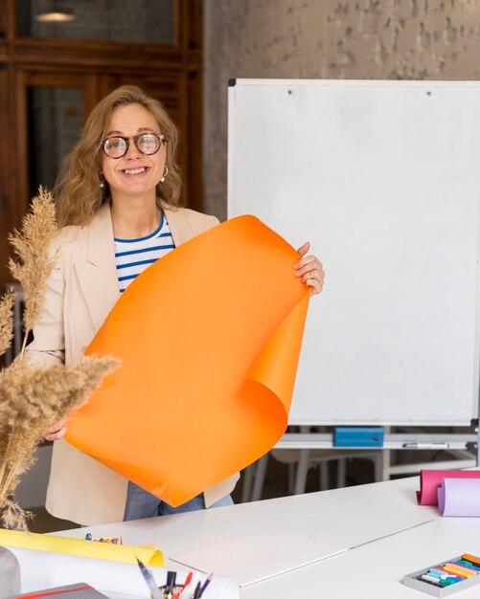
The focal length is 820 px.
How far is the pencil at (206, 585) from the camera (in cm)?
117.3
